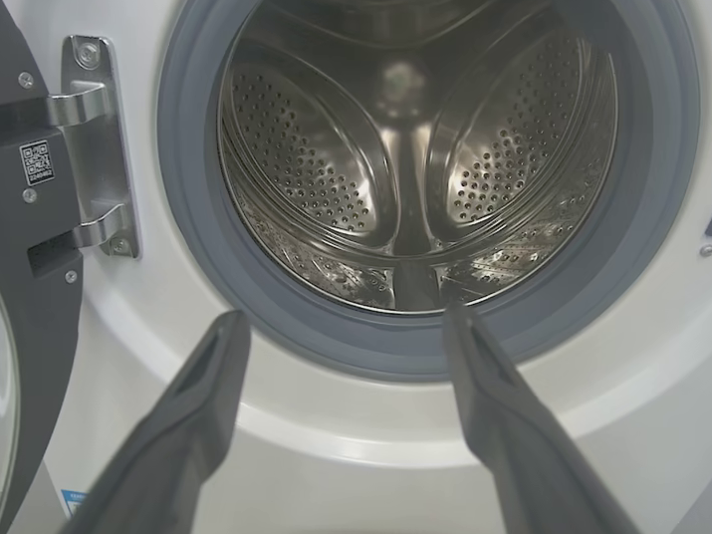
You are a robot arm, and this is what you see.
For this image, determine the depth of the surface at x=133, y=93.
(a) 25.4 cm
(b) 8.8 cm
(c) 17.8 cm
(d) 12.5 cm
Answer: (a) 25.4 cm
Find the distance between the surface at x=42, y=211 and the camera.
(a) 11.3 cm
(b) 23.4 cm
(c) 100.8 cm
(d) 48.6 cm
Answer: (b) 23.4 cm
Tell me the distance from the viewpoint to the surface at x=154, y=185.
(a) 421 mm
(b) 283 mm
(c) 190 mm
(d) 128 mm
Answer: (b) 283 mm
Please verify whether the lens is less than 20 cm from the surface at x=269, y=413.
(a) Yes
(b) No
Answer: (b) No
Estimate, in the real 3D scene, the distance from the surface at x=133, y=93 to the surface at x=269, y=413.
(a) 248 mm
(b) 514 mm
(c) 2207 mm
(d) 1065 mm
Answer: (a) 248 mm
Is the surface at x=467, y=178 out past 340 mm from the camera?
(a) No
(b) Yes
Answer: (b) Yes
